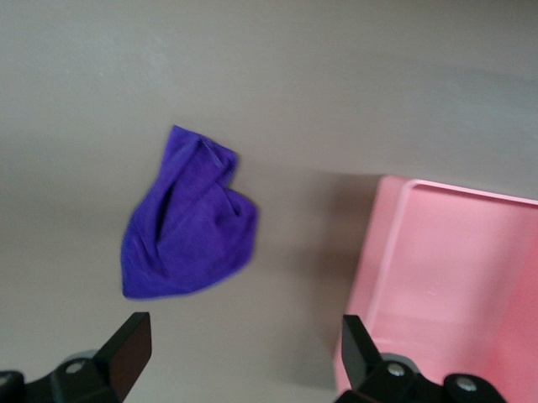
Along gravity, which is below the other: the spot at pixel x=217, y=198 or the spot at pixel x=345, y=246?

spot at pixel x=345, y=246

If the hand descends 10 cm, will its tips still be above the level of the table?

Yep.

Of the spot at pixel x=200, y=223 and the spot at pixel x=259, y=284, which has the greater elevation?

spot at pixel x=200, y=223

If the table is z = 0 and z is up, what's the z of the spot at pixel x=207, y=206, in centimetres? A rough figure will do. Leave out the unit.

3

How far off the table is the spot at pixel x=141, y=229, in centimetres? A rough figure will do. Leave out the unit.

2

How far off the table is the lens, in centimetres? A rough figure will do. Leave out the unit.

42

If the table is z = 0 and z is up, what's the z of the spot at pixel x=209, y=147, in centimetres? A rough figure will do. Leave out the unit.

2

